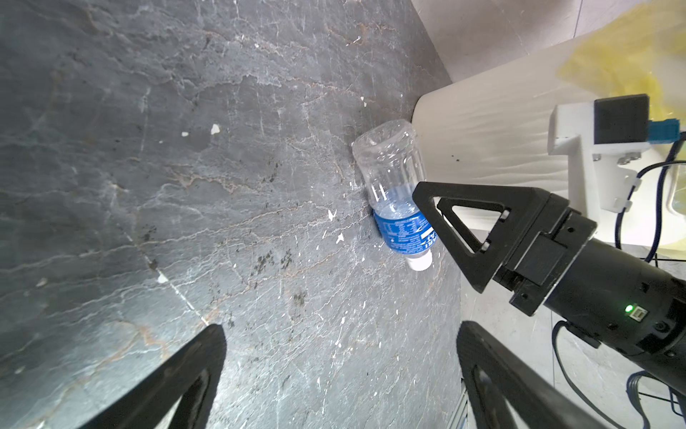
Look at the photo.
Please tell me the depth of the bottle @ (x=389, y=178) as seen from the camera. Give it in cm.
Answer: 23.3 cm
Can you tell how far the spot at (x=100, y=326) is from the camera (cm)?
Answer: 10.0 cm
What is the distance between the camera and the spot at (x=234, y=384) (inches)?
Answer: 5.7 in
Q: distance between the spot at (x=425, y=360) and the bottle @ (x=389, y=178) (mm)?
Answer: 327 mm
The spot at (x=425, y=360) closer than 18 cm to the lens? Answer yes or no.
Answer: no
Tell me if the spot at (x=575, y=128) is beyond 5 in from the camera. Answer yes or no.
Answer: yes
